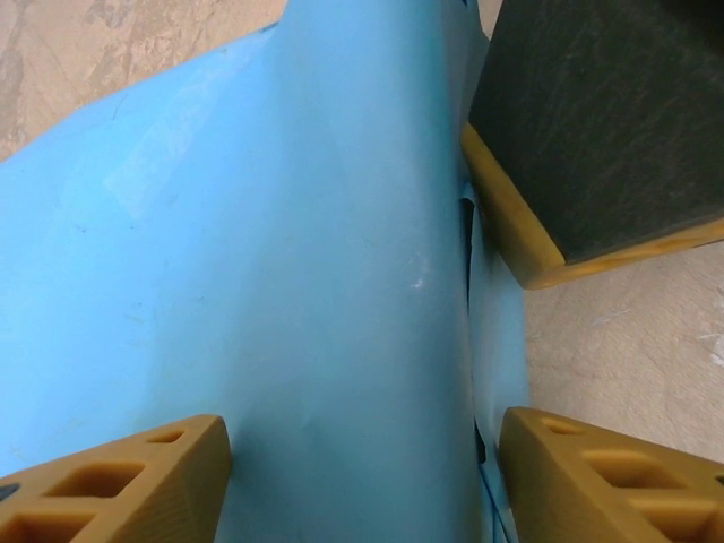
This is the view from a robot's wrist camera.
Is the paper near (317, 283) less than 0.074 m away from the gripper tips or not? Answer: yep
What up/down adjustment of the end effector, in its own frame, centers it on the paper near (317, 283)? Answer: 0.028 m up
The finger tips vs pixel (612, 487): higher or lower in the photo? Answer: higher
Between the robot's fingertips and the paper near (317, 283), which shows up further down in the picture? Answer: the robot's fingertips
